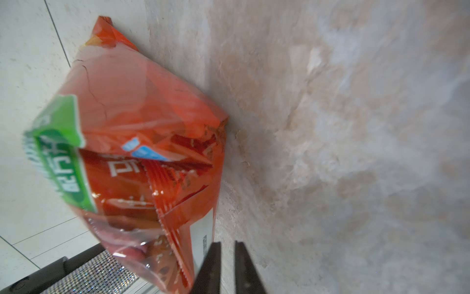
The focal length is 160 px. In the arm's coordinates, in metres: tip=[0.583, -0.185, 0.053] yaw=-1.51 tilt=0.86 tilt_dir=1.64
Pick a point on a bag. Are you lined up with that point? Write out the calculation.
Bag: pixel (124, 141)
Spot straight below the gripper: (265, 214)
Error right in the picture ~ -0.024 m
Error up in the picture ~ 0.063 m
Picture right, in the arm's axes = (cos(yaw), sin(yaw)) = (cos(-1.51), sin(-1.51)) = (0.061, -0.998)
Picture up, in the arm's axes = (-sin(yaw), cos(yaw)) = (0.998, 0.061)
Move = error right * picture right + error up * picture up = -0.024 * (0.061, -0.998) + 0.063 * (0.998, 0.061) = (0.061, 0.028) m
Target = tip + move = (0.583, -0.185) + (0.061, 0.028) = (0.644, -0.157) m
Length of the move = sqrt(0.061**2 + 0.028**2) = 0.067 m
Lined up (within 0.02 m)? 0.067 >= 0.02, so no
